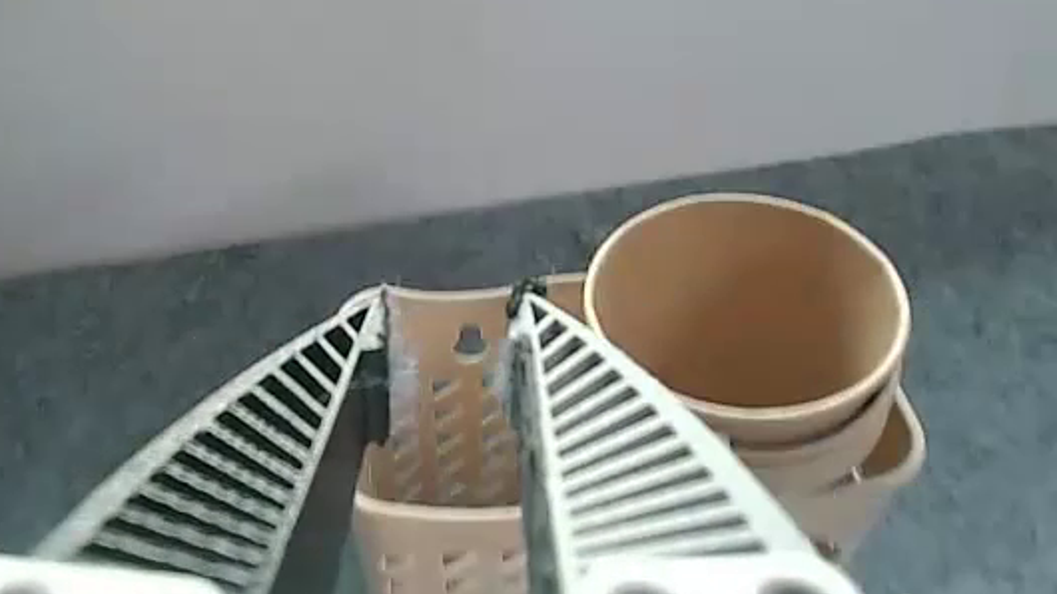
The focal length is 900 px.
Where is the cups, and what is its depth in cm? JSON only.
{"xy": [748, 307], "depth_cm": 26.2}
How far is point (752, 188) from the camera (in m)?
0.532
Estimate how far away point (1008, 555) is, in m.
0.352
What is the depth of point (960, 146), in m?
0.550
